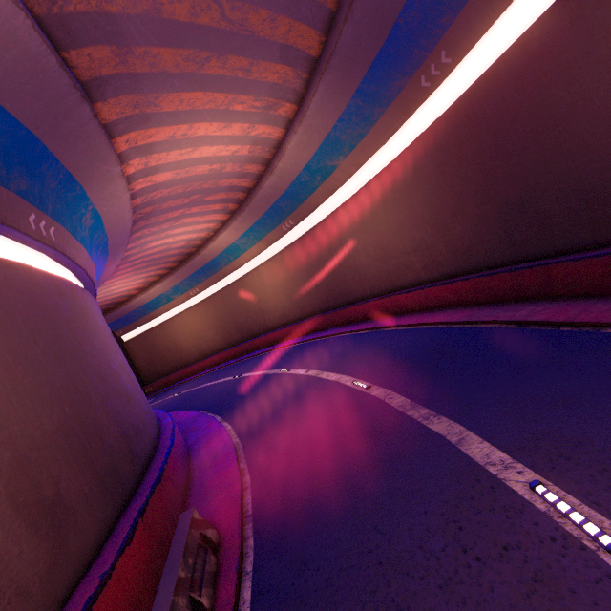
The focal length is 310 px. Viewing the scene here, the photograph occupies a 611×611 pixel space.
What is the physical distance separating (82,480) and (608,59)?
14.7m

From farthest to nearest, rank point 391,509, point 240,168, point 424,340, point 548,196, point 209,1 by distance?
point 240,168, point 424,340, point 548,196, point 209,1, point 391,509

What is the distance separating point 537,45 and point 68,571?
15329 mm

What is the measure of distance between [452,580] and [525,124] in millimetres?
11461

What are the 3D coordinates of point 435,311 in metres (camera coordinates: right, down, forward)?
(6.53, 0.31, 15.30)

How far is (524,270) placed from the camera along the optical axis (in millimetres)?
10781

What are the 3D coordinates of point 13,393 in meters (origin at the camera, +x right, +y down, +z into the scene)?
(-5.27, 1.60, 5.52)

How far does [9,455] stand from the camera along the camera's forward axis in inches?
194

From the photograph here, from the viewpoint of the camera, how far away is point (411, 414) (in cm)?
785

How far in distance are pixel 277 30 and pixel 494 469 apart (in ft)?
43.4

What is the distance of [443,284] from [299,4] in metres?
11.9

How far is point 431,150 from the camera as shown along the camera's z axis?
497 inches

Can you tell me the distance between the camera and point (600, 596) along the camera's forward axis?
10.3 ft

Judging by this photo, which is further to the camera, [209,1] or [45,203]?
[45,203]

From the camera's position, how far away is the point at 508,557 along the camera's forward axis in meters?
3.85

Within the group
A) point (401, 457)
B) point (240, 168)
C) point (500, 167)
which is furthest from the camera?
point (240, 168)

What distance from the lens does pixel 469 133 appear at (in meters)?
11.0

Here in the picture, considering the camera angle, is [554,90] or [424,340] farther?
[424,340]

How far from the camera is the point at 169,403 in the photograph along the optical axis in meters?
27.0

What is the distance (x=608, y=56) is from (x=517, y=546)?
10.3 m

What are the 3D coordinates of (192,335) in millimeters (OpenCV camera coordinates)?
(-13725, 3648, 37062)

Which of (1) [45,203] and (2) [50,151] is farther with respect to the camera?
(1) [45,203]

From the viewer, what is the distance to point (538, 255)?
10.7 m
